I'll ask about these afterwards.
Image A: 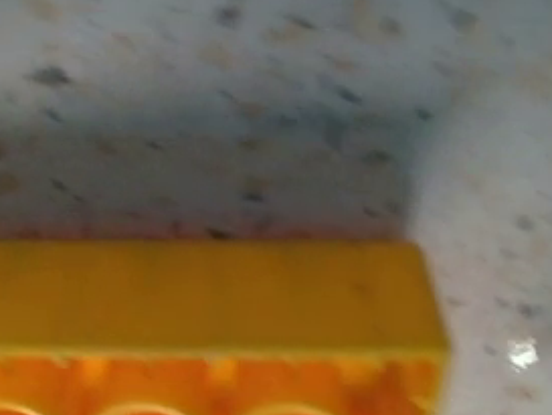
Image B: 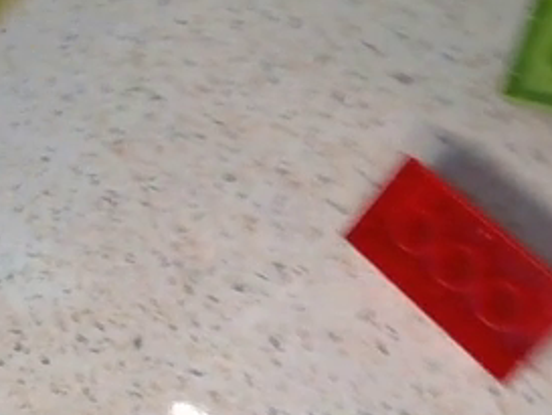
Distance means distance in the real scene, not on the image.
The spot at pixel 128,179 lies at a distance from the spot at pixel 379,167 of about 102 mm.
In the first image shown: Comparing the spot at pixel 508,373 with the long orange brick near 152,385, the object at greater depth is the spot at pixel 508,373.
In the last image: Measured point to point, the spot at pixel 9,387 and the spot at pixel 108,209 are 90 mm apart.
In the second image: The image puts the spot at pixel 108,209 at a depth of 310 mm.
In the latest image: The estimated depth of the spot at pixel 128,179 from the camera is 307 mm.
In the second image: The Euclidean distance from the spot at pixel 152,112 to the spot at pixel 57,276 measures 78 mm.
